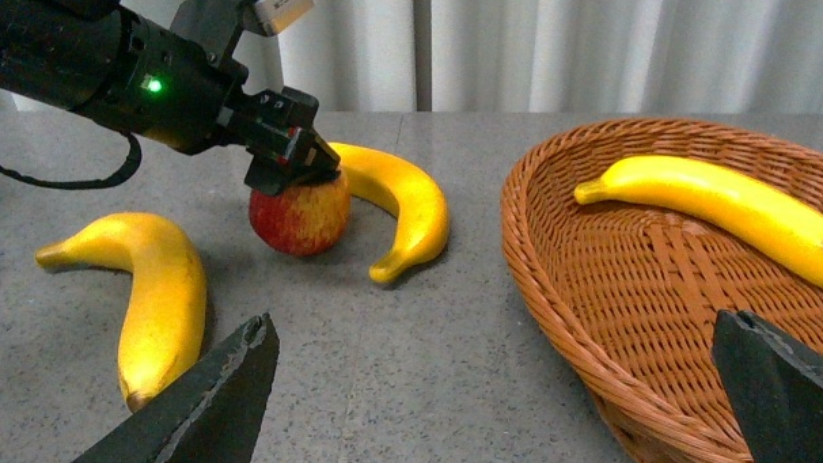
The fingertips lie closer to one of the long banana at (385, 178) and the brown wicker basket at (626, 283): the brown wicker basket.
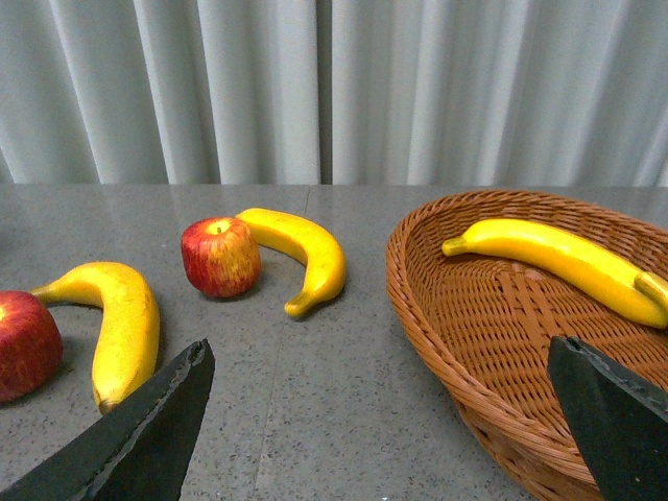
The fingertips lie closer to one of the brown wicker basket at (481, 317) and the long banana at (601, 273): the brown wicker basket.
